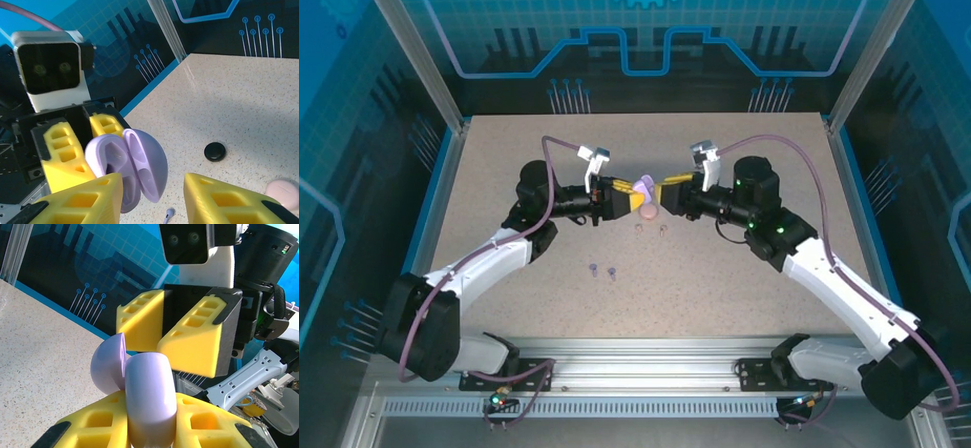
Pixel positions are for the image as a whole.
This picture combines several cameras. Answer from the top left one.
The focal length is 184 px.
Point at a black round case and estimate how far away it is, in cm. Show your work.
Location: (215, 151)
Opposite edges: (204, 151), (226, 151)
Span in the image = 226 - 204 = 22 px
True span ~ 4.7 cm
Depth = focal length * true span / span in the image = 184 * 4.7 / 22 = 39.3 cm
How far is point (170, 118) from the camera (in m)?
0.596
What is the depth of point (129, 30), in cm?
72.6
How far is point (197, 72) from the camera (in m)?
0.702
